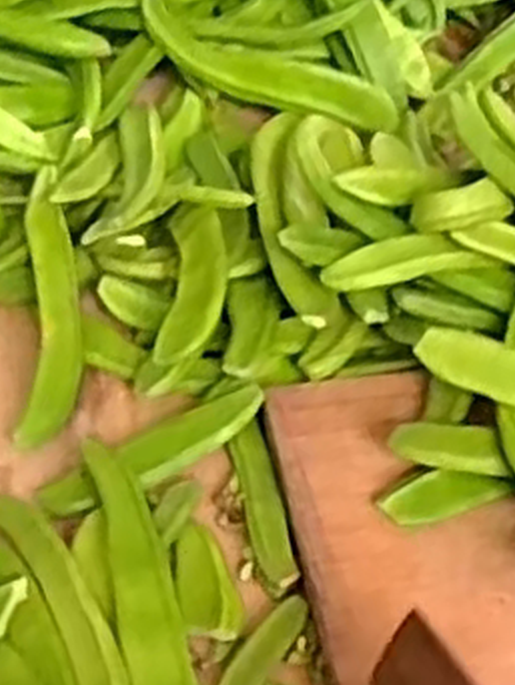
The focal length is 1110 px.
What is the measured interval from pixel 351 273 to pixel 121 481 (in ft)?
0.624

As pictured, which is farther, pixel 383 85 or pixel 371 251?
pixel 383 85

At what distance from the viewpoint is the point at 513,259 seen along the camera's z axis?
2.267 ft

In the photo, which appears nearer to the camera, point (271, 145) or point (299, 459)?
point (299, 459)

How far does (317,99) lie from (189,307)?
26.5 cm

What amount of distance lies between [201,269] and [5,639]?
27.2 centimetres

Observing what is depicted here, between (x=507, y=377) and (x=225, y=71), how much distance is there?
39.0 cm

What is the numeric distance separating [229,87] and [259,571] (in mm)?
437

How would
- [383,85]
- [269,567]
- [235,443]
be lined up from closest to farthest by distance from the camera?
[269,567], [235,443], [383,85]

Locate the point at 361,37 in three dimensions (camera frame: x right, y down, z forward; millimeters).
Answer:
(80, -239, 906)

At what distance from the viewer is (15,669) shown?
1.764 ft

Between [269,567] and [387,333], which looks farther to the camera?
[387,333]

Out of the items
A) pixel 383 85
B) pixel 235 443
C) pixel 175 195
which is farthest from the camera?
pixel 383 85

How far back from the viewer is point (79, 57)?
86.2cm

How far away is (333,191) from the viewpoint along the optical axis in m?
0.728

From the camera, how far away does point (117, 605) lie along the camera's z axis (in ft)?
1.861

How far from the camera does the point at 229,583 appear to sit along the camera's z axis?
1.983ft

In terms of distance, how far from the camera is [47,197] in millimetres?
756

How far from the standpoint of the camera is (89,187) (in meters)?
0.766

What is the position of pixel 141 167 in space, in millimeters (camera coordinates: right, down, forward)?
(-81, -120, 773)

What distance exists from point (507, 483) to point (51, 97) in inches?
18.36

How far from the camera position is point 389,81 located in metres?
0.906

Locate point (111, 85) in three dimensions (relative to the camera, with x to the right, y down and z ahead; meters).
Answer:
(-0.115, -0.200, 0.876)
